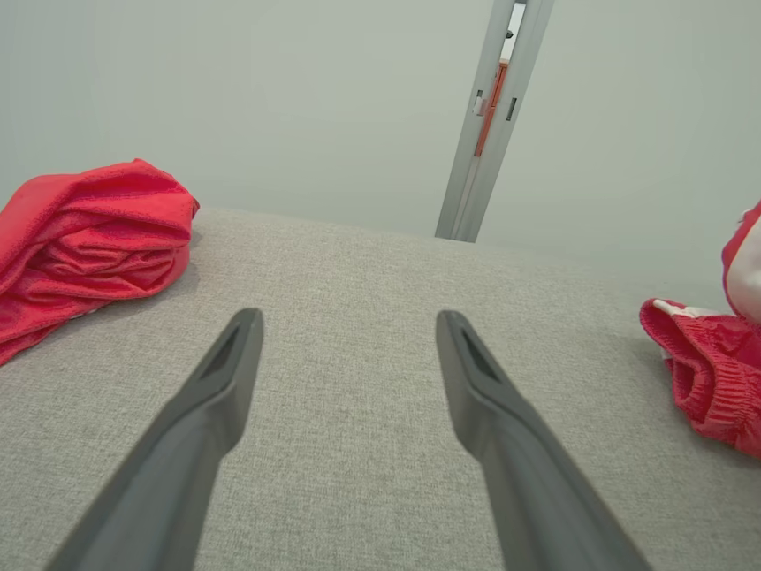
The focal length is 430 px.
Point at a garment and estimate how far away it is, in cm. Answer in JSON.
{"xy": [82, 247], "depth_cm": 26.4}
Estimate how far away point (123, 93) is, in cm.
71.0
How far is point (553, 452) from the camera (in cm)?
6.8
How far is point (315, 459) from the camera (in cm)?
21.7
